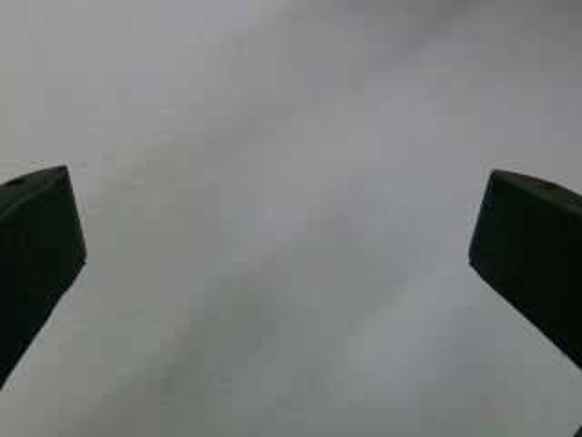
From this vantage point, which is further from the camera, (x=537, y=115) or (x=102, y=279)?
(x=537, y=115)

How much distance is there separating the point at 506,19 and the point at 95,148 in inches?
9.21

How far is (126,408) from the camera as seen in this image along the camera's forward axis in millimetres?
135

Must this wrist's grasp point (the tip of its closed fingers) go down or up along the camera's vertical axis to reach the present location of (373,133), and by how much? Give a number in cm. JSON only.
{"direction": "up", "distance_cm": 3.6}

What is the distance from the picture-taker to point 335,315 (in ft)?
0.51

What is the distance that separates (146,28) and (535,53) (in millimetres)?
213

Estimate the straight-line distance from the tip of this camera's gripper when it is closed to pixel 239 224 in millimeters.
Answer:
63

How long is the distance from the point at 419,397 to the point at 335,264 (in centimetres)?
5.6

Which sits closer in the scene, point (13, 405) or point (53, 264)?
point (53, 264)

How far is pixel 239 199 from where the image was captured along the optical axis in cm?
17.4

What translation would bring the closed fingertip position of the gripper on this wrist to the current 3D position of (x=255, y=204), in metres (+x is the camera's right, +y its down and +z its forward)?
(-0.011, -0.001, 0.065)

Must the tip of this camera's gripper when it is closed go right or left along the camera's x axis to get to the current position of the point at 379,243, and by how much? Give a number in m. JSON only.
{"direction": "right", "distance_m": 0.042}

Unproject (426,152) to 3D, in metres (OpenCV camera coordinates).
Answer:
(0.063, -0.031, 0.191)

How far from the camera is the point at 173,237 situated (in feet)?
0.54

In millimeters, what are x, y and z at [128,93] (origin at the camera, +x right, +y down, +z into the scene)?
(-83, -64, 195)

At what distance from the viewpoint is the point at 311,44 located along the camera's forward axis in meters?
0.22

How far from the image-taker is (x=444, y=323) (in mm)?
157

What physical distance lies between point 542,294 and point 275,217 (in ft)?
0.35

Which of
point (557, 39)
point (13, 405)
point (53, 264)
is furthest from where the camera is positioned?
point (557, 39)

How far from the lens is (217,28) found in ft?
0.72

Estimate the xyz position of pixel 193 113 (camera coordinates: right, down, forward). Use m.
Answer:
(-0.048, -0.052, 0.192)

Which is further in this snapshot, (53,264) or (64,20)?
(64,20)

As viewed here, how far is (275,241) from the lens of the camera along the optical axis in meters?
0.17

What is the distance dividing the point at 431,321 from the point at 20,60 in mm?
240

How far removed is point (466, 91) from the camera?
20.8 centimetres

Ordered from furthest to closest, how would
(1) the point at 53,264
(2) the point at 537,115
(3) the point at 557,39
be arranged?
1. (3) the point at 557,39
2. (2) the point at 537,115
3. (1) the point at 53,264

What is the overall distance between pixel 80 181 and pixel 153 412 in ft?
0.34
